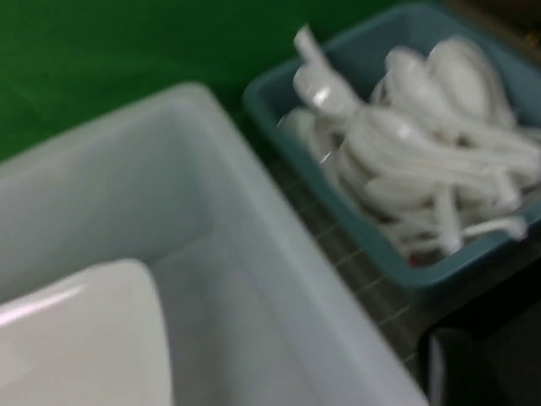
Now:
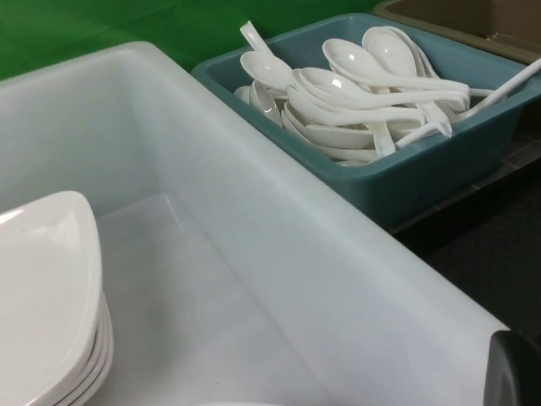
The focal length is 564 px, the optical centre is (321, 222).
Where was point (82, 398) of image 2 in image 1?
out of view
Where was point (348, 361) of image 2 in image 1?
out of view
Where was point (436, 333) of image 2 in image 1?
out of view
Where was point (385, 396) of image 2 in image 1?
out of view
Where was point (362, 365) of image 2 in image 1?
out of view
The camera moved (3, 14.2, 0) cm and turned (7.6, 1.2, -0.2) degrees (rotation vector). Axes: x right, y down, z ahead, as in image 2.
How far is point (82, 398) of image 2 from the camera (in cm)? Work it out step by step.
Same point in image 1: out of view, so can't triangulate
Depth ≈ 35.8 cm
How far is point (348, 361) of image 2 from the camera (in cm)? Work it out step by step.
Same point in image 1: out of view, so can't triangulate
Depth ≈ 31.2 cm
